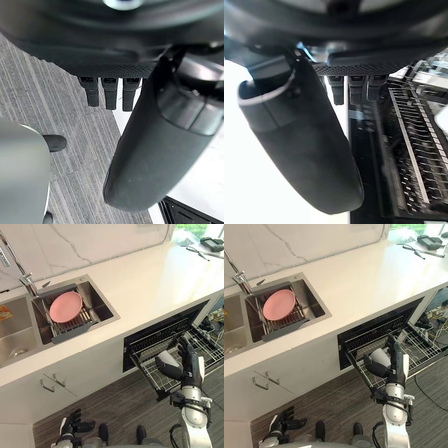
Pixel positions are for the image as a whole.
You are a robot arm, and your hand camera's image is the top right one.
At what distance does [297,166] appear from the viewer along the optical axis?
0.06 m

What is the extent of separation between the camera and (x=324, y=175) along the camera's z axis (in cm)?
6.2

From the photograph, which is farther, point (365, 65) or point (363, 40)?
point (365, 65)

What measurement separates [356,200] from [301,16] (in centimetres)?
8.4

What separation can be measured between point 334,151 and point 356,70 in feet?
0.15

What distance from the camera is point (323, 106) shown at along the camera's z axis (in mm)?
56

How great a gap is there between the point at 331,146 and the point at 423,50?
5.1 centimetres

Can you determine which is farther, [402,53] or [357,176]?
[357,176]

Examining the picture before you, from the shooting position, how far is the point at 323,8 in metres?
0.04

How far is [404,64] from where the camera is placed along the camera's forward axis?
0.06 m

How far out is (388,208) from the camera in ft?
0.95

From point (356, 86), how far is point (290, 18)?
0.11 meters

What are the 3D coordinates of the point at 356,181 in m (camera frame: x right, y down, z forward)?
(0.011, 0.036, 0.072)

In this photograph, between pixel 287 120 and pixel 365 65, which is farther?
pixel 365 65

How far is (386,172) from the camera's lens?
344 mm

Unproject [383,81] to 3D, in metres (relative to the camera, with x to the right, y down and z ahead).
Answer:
(0.045, -0.029, 0.128)

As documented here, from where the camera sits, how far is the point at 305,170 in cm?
5.9

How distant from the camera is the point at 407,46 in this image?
0.05 meters

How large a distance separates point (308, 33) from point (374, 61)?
0.092 feet

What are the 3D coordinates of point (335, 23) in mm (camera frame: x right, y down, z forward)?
(0, -26, 42)

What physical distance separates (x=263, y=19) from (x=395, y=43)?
0.04m
